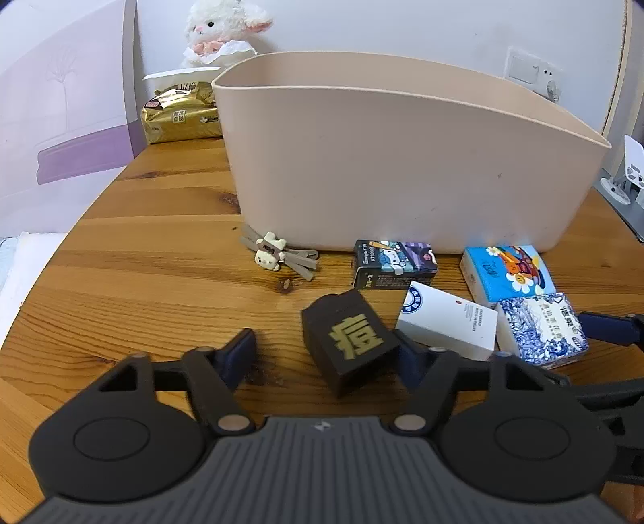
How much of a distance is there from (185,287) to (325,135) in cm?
13.7

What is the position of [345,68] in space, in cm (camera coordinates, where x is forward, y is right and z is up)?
(27.4, 2.4, 20.8)

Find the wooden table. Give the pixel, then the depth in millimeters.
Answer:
(121,261), 210 millimeters

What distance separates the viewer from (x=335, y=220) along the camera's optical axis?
7.16 inches

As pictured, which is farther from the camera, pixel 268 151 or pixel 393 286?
pixel 393 286

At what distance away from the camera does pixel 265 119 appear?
134 mm

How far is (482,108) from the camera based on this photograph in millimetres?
118

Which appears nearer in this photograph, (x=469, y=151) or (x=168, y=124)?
(x=469, y=151)

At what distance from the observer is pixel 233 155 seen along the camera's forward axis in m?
0.163

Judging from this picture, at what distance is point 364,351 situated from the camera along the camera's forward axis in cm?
12.6

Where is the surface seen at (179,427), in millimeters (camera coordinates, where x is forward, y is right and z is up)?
(54, -32, -37)

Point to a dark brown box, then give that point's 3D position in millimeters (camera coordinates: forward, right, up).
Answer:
(350, 343), at (129, 12, -35)

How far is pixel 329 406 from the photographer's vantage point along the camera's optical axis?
0.141 meters

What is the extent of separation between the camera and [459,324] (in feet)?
0.515

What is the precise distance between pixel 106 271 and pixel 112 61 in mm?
510

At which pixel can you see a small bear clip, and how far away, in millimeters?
[271,251], 194 millimeters

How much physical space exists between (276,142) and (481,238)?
150 mm

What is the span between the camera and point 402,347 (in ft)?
0.410

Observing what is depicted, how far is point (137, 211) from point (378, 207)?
0.779 feet

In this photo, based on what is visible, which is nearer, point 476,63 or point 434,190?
point 434,190
